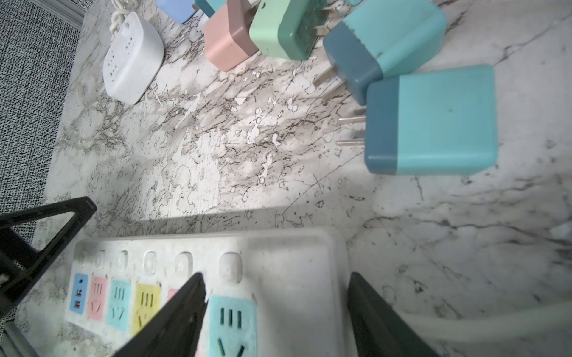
(1) If this photo were flipped vertically, top to bottom, would the power strip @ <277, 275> be on the right or left side of the teal plug @ <430, 118>?
[A] left [B] right
Solution: [A]
(2) Going by the picture, should the blue plug @ <386, 39> be shifted right or left to make it more off-centre?
[A] left [B] right
Solution: [B]
(3) If I want a cropped picture showing the power strip without the teal plug @ <430, 118>, should I cut from the right or left side?
[A] left [B] right
Solution: [B]
(4) When a scanner sweeps this picture from top to bottom, does it reach the power strip later than the teal plug @ <430, 118>?
[A] yes [B] no
Solution: [A]
(5) After a horizontal mirror of the image, is the pink plug @ <229, 46> found to the left or right of the blue plug @ <386, 39>?
[A] left [B] right
Solution: [B]
